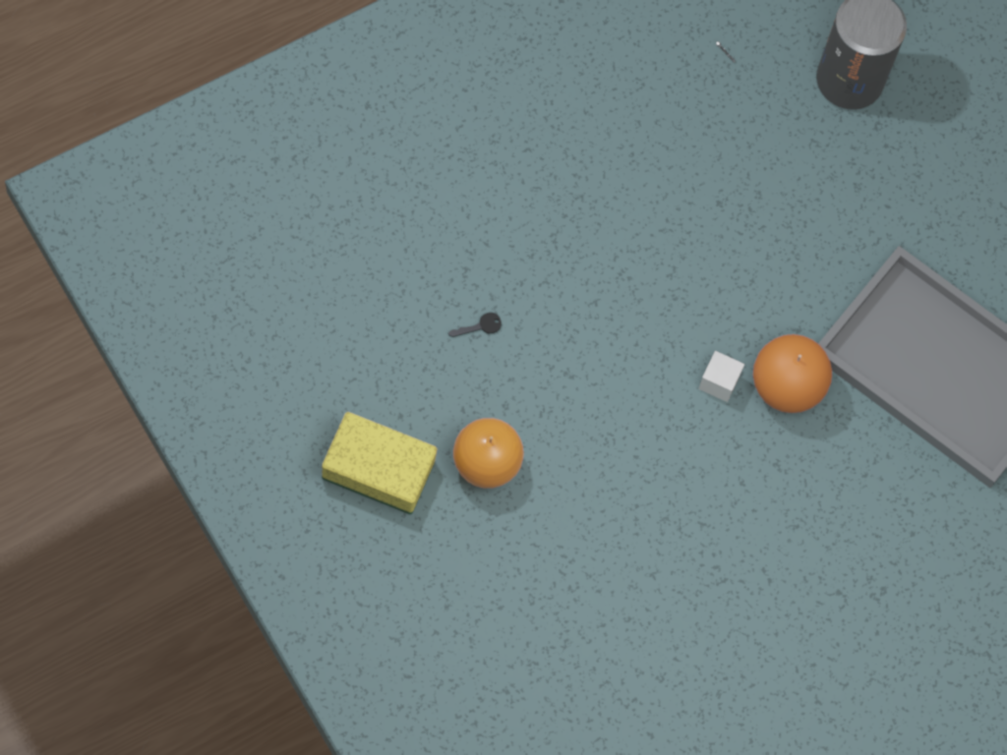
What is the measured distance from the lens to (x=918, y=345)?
9.725 ft

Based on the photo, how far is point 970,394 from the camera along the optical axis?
9.677 ft

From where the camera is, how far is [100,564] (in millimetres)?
3706

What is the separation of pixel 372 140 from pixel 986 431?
0.634m

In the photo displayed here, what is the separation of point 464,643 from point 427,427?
0.207 m

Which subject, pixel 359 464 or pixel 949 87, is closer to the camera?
pixel 359 464

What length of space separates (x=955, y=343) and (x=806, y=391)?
17.5 centimetres

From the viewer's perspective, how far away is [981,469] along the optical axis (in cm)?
290.7

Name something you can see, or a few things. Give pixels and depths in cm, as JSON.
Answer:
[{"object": "sponge", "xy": [379, 463], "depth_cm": 284.9}, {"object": "can", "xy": [860, 52], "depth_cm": 294.3}]

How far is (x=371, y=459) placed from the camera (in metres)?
2.849

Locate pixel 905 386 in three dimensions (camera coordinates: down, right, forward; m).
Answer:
(0.009, 0.371, 2.948)

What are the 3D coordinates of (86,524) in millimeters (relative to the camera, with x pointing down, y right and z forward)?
(171, -487, 3723)

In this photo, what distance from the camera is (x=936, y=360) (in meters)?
2.960

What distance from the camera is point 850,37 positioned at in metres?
2.943

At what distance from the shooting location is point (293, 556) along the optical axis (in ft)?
9.344

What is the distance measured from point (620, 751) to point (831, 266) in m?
0.513
